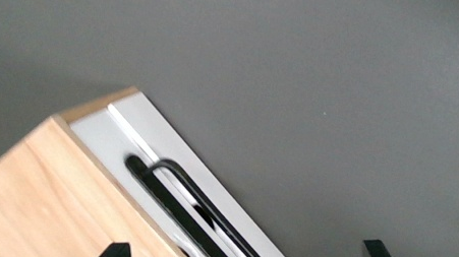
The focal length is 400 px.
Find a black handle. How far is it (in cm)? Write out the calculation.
Pixel: (144, 174)
Opposite edges: (188, 235), (217, 209)
Apparent span = sqrt((217 - 188)**2 + (235 - 209)**2) = 39 px
True span ~ 3.9 cm
Depth = focal length * true span / apparent span = 400 * 3.9 / 39 = 40.0 cm
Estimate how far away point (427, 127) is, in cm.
53.8
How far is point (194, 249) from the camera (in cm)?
38.0
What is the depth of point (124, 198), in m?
0.334
